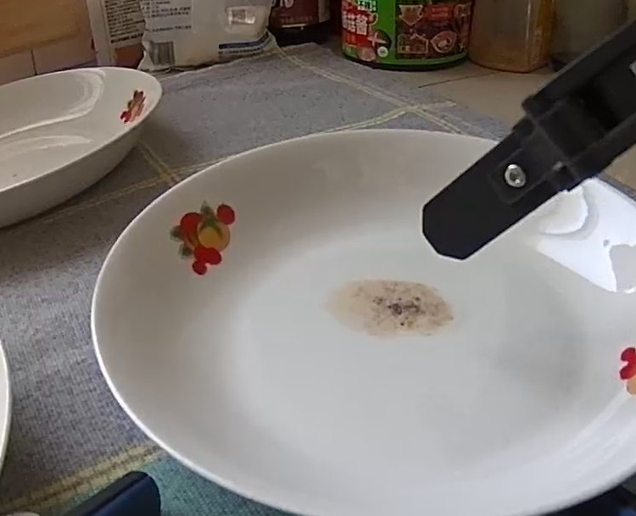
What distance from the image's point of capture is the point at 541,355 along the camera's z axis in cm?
18.0

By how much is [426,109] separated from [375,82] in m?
0.060

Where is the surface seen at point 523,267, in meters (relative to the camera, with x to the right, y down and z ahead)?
(0.072, 0.002, 0.216)

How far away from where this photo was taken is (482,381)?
0.174m

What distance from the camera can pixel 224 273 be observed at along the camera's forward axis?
0.217m

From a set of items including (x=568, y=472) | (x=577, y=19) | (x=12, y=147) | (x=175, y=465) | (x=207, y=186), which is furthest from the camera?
(x=577, y=19)

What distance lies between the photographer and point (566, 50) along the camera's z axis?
42.4 cm

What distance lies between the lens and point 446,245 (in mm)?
171

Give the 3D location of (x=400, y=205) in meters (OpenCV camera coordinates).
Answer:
(0.032, -0.021, 0.245)

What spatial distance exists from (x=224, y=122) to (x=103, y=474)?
0.246 metres

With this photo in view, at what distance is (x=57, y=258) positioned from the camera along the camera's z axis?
0.252m

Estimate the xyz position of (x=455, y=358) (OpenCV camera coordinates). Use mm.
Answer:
(41, 30, 182)

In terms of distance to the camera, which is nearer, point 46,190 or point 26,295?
point 26,295

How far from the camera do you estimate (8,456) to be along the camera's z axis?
16.4 centimetres

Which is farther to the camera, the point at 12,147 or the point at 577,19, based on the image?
the point at 577,19

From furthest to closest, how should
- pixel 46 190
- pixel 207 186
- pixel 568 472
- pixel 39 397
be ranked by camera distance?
pixel 46 190, pixel 207 186, pixel 39 397, pixel 568 472

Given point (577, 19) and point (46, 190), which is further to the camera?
point (577, 19)

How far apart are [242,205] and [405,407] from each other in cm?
10.3

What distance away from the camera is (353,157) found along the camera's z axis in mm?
250

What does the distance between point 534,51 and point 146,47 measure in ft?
0.963

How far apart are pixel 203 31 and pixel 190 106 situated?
0.315 ft

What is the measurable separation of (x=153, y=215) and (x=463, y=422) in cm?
12.0

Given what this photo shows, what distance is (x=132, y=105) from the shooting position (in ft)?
1.131
